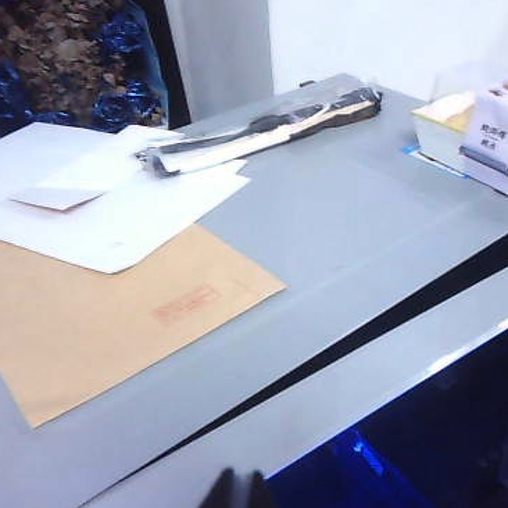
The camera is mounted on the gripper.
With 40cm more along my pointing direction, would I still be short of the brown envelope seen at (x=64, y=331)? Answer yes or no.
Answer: No
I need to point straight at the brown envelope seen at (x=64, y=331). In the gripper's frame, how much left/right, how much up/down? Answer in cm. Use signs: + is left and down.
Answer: (11.7, 12.8)
